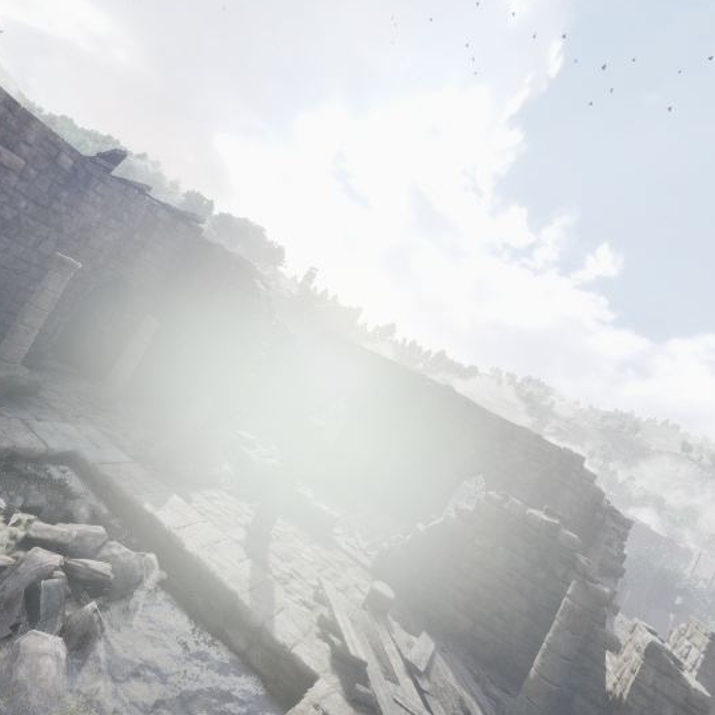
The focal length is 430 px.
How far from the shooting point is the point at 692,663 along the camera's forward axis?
1736 cm

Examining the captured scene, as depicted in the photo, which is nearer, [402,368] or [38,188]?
[38,188]

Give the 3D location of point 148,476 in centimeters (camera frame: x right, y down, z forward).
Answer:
(-506, 287, 1040)

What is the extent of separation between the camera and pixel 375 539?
15.9 meters

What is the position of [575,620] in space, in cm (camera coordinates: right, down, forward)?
(429, 517, 884)

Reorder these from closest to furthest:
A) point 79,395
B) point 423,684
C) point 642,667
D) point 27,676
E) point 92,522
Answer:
point 27,676, point 423,684, point 92,522, point 642,667, point 79,395

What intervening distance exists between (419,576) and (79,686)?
9.10 m

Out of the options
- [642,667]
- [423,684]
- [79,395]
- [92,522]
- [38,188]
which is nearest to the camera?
[423,684]

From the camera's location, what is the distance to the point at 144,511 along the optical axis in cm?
887

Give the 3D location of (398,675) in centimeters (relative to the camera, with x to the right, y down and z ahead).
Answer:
(72, 570, 804)

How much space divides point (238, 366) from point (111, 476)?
22.7ft

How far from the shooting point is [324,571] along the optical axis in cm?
1146

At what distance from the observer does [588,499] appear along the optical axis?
20.2 m

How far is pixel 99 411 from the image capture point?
529 inches

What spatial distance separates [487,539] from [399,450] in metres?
10.4

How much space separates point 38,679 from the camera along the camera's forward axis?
16.7 feet

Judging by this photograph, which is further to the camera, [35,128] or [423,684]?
[35,128]

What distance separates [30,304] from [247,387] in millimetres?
7357

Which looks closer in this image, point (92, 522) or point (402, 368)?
point (92, 522)

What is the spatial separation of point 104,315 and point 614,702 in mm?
19394

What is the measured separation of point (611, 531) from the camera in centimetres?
1867

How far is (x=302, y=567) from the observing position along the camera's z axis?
1098 centimetres

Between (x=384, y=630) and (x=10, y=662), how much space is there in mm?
6632
